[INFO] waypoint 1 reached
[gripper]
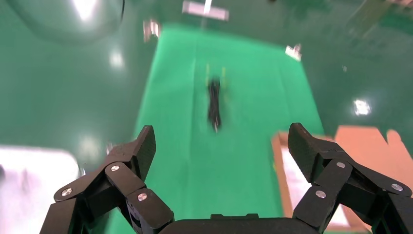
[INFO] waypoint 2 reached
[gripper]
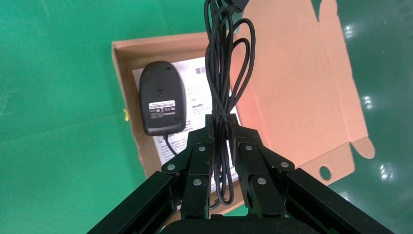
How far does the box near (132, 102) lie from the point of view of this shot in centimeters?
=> 29.1
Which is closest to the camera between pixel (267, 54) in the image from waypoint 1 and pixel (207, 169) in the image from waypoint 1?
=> pixel (207, 169) in the image from waypoint 1
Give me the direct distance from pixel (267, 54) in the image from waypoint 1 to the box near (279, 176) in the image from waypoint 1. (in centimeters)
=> 47.6
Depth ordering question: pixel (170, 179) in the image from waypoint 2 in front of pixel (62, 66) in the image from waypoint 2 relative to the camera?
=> Yes
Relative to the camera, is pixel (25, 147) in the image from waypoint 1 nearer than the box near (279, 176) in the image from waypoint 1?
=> Yes
